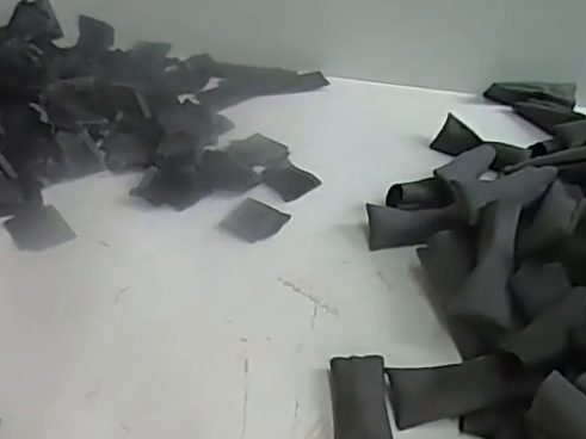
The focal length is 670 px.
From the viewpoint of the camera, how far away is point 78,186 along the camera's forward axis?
2.141 ft

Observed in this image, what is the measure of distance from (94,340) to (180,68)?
44.7 cm

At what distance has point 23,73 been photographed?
0.753m

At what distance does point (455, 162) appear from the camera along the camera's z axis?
0.682m

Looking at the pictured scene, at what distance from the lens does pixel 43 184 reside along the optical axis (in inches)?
25.33

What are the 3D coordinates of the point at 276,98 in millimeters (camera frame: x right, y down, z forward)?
(-20, -147, 812)

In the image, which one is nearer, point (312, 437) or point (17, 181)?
point (312, 437)

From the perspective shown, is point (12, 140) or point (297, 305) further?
point (12, 140)

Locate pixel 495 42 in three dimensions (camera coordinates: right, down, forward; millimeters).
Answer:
(324, -284, 1090)

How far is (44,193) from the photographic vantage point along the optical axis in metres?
0.637

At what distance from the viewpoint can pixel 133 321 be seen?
0.530 m

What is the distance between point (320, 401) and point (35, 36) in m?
0.588

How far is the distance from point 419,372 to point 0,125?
478 mm

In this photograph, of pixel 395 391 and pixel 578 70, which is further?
pixel 578 70

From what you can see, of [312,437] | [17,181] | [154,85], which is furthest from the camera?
[154,85]

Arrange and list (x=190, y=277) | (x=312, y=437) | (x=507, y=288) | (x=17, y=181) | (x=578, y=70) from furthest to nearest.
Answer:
(x=578, y=70) > (x=17, y=181) > (x=190, y=277) > (x=507, y=288) > (x=312, y=437)

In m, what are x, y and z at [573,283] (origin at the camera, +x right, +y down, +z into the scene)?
(0.206, 0.047, 0.505)

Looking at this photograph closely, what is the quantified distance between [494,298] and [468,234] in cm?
7.1

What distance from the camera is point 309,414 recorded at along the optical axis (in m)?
0.479

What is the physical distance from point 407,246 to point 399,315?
0.077 meters

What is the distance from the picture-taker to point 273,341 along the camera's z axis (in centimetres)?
52.7

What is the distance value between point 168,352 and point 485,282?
9.80 inches

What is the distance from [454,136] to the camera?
756 mm
